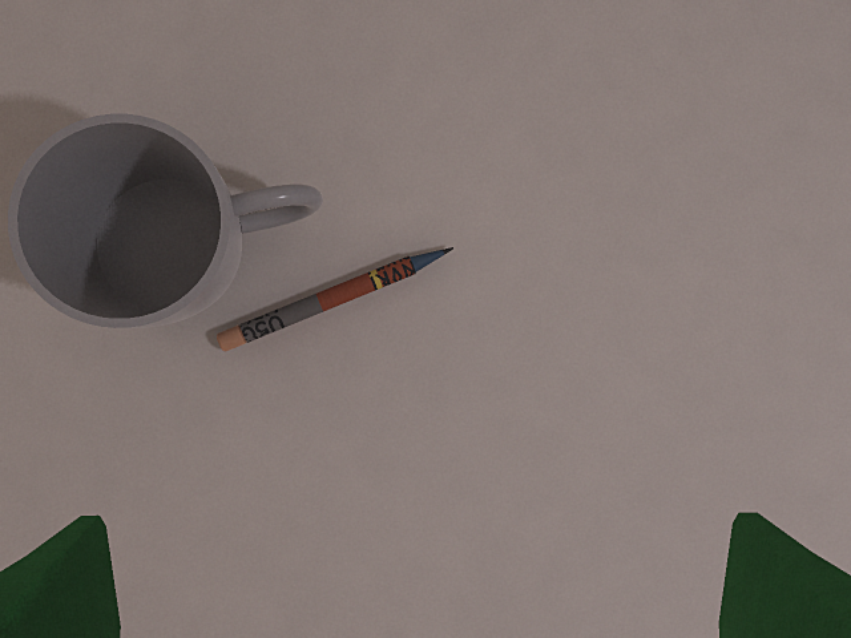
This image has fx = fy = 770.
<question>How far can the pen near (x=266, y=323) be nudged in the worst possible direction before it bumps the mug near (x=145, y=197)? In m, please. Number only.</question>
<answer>0.015</answer>
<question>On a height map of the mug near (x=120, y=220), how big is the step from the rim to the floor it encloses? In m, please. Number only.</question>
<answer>0.083</answer>
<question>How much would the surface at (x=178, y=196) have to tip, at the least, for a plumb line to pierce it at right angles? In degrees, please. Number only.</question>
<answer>0</answer>
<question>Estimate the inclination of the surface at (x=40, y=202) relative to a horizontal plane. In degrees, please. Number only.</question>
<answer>88</answer>
